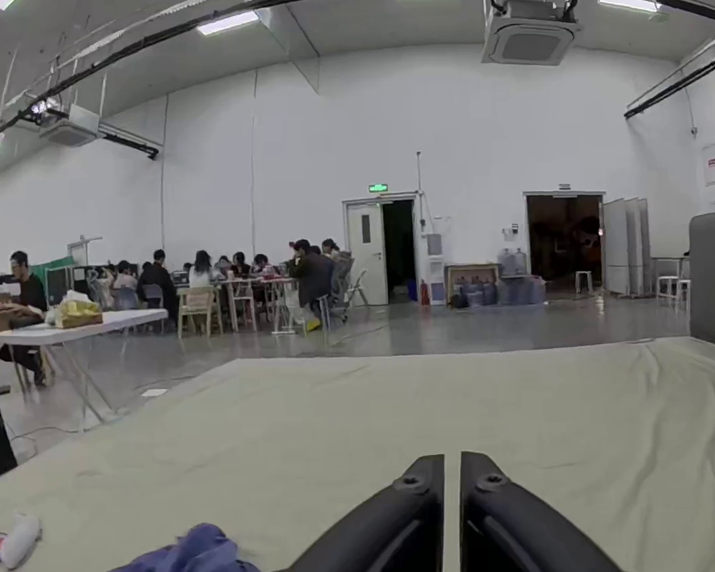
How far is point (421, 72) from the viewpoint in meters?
6.861

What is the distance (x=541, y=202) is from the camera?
22.323ft

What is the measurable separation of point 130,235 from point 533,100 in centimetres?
946.9

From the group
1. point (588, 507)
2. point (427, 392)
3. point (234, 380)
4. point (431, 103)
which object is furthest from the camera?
point (431, 103)

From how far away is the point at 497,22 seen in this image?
10.488 ft

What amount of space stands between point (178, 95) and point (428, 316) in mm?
7745

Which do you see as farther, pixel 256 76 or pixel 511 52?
pixel 256 76

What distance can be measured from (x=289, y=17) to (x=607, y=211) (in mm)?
6818

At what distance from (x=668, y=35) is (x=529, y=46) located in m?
4.860

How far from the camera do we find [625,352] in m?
1.104

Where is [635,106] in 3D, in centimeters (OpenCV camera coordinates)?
(556.1, -387.8, 590.6)

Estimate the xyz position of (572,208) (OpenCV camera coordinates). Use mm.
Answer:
(4250, -1598, 6705)

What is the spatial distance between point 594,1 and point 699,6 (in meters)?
2.889

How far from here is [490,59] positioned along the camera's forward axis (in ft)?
12.798

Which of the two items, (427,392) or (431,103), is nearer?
(427,392)

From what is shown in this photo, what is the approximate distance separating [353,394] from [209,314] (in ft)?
15.385

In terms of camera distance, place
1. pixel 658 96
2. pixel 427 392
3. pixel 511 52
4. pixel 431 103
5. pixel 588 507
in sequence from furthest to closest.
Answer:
pixel 431 103 → pixel 658 96 → pixel 511 52 → pixel 427 392 → pixel 588 507

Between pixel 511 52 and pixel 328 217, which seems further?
pixel 328 217

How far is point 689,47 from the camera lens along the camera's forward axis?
483.7 cm

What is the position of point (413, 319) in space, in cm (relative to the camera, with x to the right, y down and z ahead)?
(82.4, 49.9, 561.1)

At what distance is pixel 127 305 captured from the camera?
567.0 centimetres

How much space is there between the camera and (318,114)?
7.358m

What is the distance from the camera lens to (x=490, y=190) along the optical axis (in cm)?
677.6
